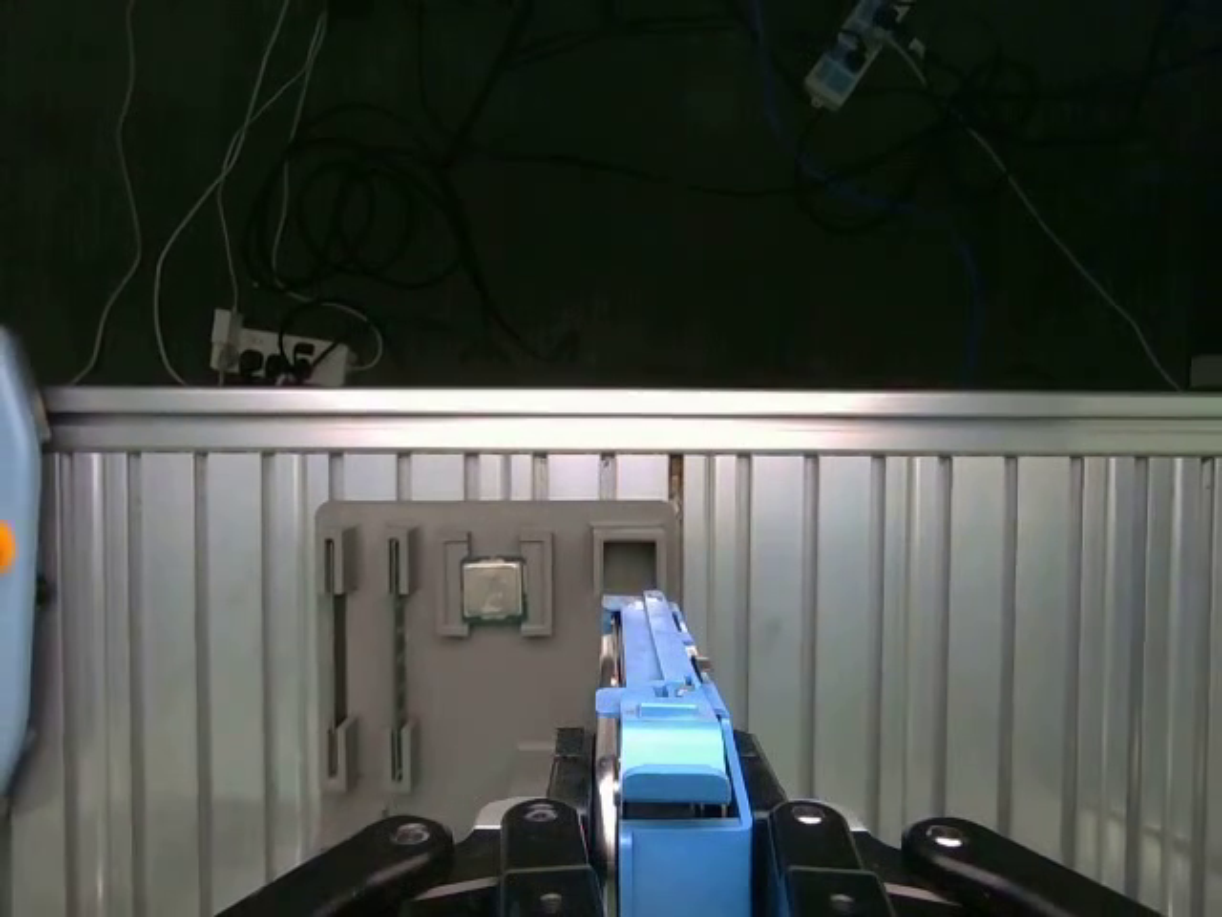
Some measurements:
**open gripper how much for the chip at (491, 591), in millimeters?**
35 mm.

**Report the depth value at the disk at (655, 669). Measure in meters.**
0.163 m.

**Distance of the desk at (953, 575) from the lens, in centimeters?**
44.5 cm.

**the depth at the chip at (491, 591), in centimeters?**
42.1 cm.

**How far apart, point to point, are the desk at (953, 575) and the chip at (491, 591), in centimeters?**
27.1 cm.

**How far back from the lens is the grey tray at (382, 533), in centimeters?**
42.6 cm.

